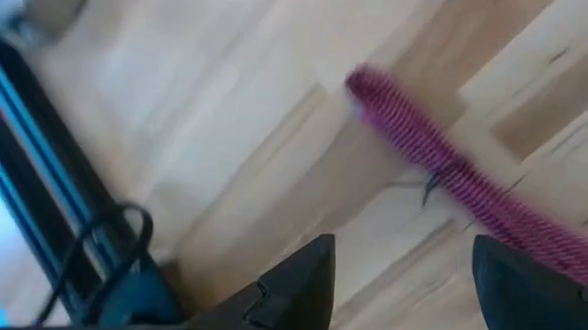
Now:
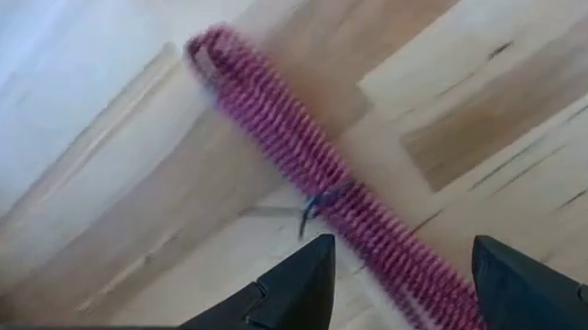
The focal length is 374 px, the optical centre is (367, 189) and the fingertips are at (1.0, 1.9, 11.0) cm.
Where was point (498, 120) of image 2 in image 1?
[559, 106]
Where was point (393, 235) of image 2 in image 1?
[494, 194]
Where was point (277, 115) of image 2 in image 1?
[405, 119]
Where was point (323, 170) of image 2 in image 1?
[440, 153]
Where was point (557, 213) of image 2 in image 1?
out of view
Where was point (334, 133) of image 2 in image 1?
[443, 129]
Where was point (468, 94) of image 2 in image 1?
[535, 92]
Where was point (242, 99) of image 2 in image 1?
[381, 110]
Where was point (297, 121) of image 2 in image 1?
[419, 121]
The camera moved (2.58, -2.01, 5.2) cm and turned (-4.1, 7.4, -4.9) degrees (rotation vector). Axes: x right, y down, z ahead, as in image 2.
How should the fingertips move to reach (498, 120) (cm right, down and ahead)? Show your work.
In image 1: (559, 106)
Lens distortion: small
Without the rotation = (559, 106) rotated by (4.1, -7.4, 4.9) degrees = (511, 97)
Disparity in y = 97 - 120 = -23 px
Pixels from centre = 97 - 189 = -92 px
Depth = (focal length · move down - pixels from centre · move ahead) / disparity = (374 · (-2.01) - (-92) · 5.2) / (-23) = (-751.74 - (-478.4)) / (-23) = -273.34 / (-23) = 11.9 cm
Right of the camera = (x - centre x) · depth / focal length = (498 - 367) · 11.9 / 374 = 4.2 cm
Down from the camera = (y - centre y) · depth / focal length = (120 - 189) · 11.9 / 374 = -2.2 cm
Offset = (right, down, depth) - fingertips = (4.2, -2.2, 11.9) - (1.0, 1.9, 11.0) = (3.2, -4.1, 0.9) cm
Between the fingers? no
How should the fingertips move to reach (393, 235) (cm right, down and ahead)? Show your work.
In image 1: (494, 194)
Lens distortion: small
Without the rotation = (494, 194) rotated by (4.1, -7.4, 4.9) degrees = (442, 176)
Disparity in y = 176 - 235 = -59 px
Pixels from centre = 176 - 189 = -13 px
Depth = (focal length · move down - pixels from centre · move ahead) / disparity = (374 · (-2.01) - (-13) · 5.2) / (-59) = (-751.74 - (-67.6)) / (-59) = -684.14 / (-59) = 11.6 cm
Right of the camera = (x - centre x) · depth / focal length = (393 - 367) · 11.6 / 374 = 0.8 cm
Down from the camera = (y - centre y) · depth / focal length = (235 - 189) · 11.6 / 374 = 1.4 cm
Offset = (right, down, depth) - fingertips = (0.8, 1.4, 11.6) - (1.0, 1.9, 11.0) = (-0.2, -0.5, 0.6) cm
Between the fingers? maybe
